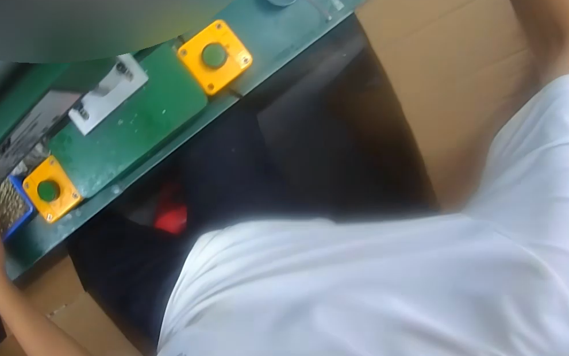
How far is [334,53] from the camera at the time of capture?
1.238 meters

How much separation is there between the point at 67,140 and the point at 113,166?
6.7 cm

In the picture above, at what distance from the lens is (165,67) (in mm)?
363

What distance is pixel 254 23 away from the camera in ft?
1.396

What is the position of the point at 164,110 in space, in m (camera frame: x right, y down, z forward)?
(-0.132, -0.073, 0.369)

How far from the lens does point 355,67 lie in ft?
3.907

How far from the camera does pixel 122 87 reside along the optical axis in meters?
0.349

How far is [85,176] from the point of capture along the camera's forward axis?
14.51 inches

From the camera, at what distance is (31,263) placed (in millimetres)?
437

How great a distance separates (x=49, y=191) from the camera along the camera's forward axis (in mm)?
365

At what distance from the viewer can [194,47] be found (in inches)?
14.47

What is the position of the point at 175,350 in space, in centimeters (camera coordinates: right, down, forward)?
(-10.5, 18.4, 32.6)

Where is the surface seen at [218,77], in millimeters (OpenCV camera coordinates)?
(-73, -112, 381)

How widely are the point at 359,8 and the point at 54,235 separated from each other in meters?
0.548

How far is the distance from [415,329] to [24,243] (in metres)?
0.521
